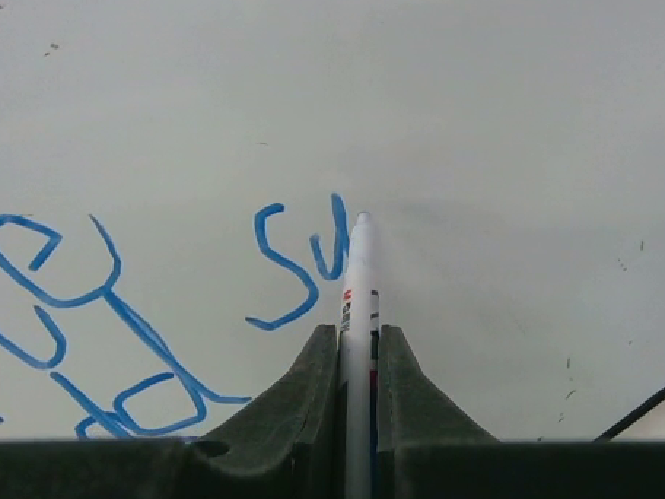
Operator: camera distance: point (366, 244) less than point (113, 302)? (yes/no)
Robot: yes
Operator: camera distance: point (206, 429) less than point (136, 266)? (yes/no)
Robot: no
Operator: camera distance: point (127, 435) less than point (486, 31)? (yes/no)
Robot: no
